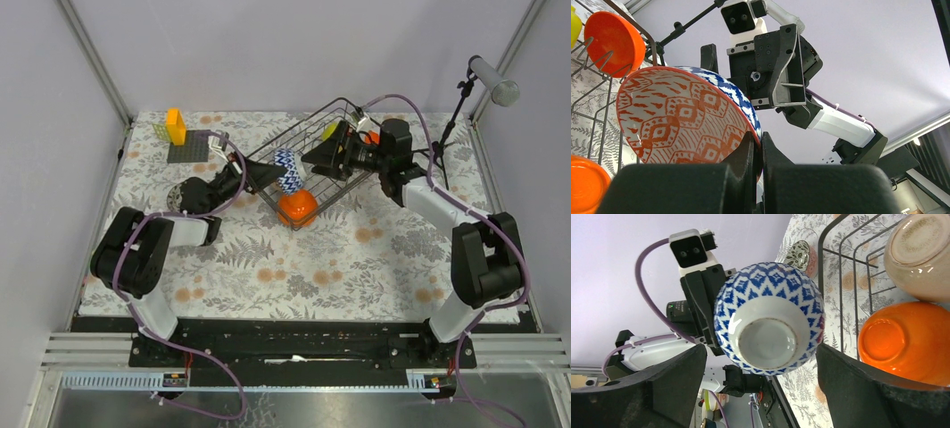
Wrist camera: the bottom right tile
**gripper has to go left to reach the beige bowl at (917, 254)?**
no

**tcp to the beige bowl at (917, 254) along the approach axis, how far
Round it.**
10 centimeters

